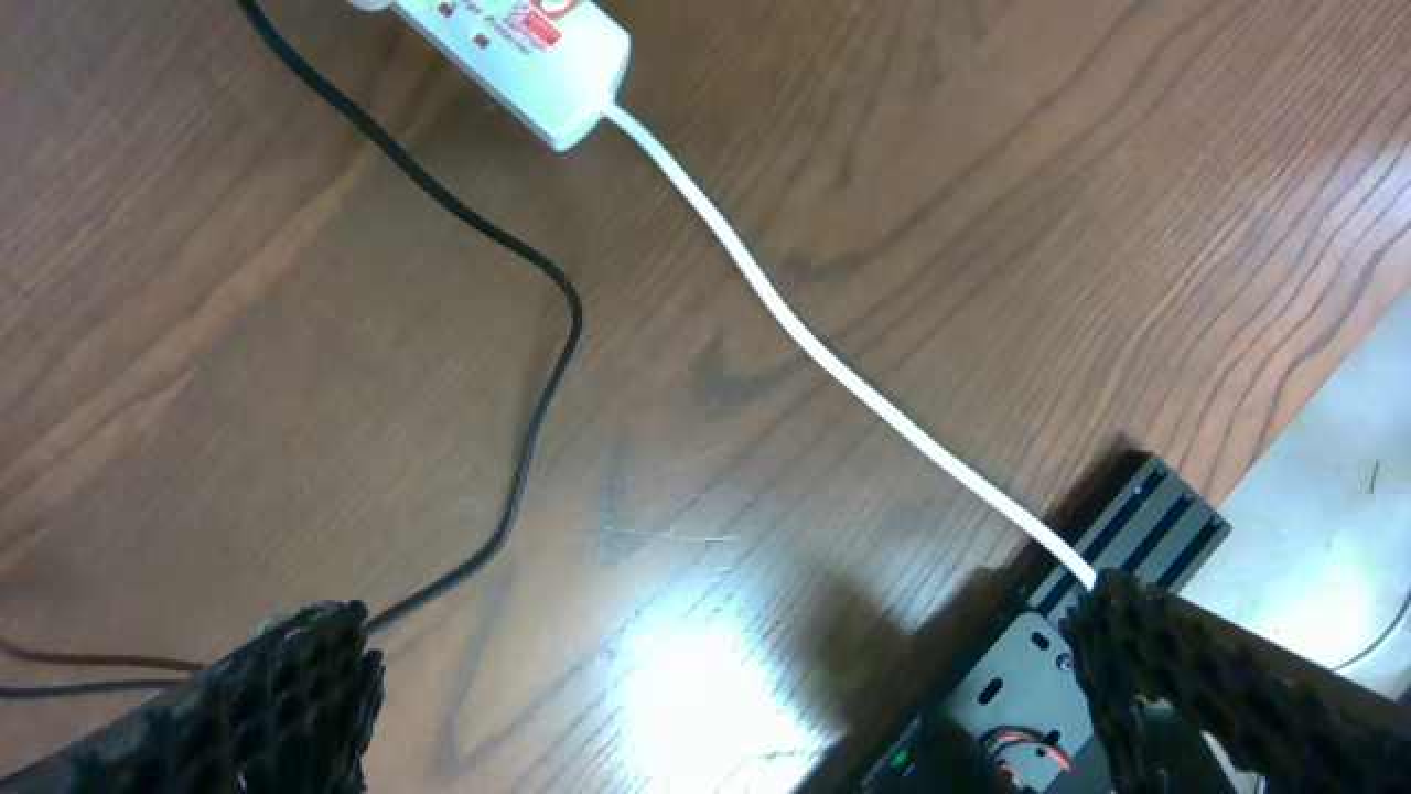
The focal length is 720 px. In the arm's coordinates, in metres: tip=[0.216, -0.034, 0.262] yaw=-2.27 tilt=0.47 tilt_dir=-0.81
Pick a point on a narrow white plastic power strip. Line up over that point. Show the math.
Narrow white plastic power strip: at (614, 113)
Going straight down, the gripper lands at: (672, 484)
Gap right in the image ≈ -0.030 m
Gap up in the image ≈ 0.184 m
Image right, in the arm's axes = (cos(yaw), sin(yaw)) = (cos(-2.27), sin(-2.27)) = (-0.644, -0.765)
Image up, in the arm's axes = (-sin(yaw), cos(yaw)) = (0.765, -0.644)
Move = gap right · image right + gap up · image up = -0.030 · (-0.644, -0.765) + 0.184 · (0.765, -0.644) = (0.160, -0.096) m
Goal = tip + move = (0.216, -0.034) + (0.160, -0.096) = (0.376, -0.130) m
Length of the move = √(0.160² + (-0.096)²) = 0.187 m
Lined up to begin with (within 0.02 m)? 0.187 ≥ 0.02, so no
